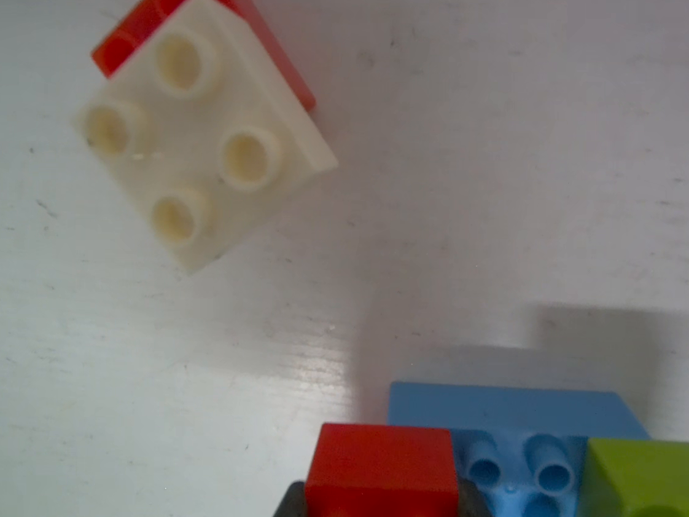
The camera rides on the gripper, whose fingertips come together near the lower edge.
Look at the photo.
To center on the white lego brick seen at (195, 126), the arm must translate left.
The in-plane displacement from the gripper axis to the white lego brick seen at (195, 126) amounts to 1.2 inches left and 3.0 inches up.
